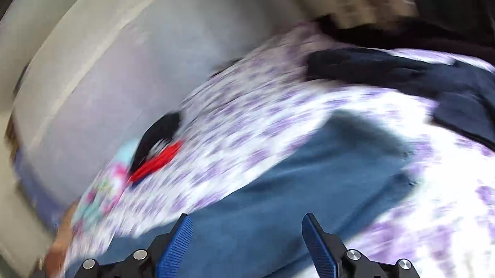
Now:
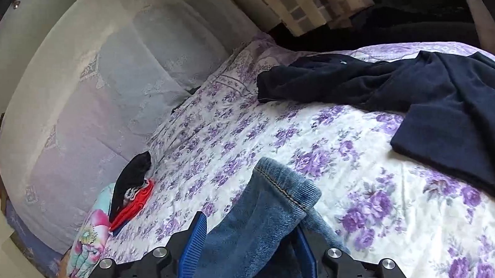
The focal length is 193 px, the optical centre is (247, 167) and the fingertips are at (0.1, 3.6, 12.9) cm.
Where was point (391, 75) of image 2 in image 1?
[429, 71]
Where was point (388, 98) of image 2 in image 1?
[426, 87]
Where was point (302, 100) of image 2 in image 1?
[349, 80]
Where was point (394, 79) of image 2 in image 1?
[431, 74]
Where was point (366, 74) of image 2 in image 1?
[408, 67]
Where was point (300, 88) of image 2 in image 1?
[349, 70]
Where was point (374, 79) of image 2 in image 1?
[414, 72]
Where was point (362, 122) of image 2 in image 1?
[405, 100]
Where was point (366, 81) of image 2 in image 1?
[408, 72]
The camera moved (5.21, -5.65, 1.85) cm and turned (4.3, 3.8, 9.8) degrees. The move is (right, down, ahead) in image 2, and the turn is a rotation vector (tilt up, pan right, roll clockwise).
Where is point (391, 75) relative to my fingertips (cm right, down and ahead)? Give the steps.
Same point in image 1: (429, 71)
Lens distortion: too large to triangulate
Estimated depth: about 16.0 cm
Right of the camera: about 17.0 cm
Down from the camera: about -10.8 cm
Offset = (right, down, depth) - fingertips = (17.0, -10.8, 16.0) - (0.1, 3.6, 12.9) = (16.9, -14.4, 3.1) cm
Between the fingers? no
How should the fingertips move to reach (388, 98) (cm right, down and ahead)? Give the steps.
Same point in image 1: (426, 87)
Lens distortion: too large to triangulate
Estimated depth: about 16.0 cm
Right of the camera: about 15.4 cm
Down from the camera: about -7.5 cm
Offset = (right, down, depth) - fingertips = (15.4, -7.5, 16.0) - (0.1, 3.6, 12.9) = (15.3, -11.1, 3.1) cm
Between the fingers? no
